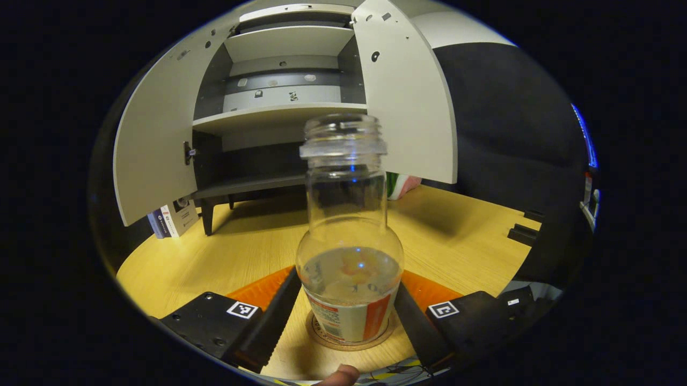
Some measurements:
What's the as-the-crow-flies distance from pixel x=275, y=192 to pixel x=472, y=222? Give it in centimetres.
approx 67.2 centimetres
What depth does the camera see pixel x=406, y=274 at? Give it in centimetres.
It's about 11.9 centimetres away.
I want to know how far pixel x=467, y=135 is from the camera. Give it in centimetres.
About 73.5 centimetres.
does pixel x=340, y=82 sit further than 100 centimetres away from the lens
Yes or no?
No.
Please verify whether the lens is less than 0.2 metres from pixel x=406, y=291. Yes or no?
Yes.
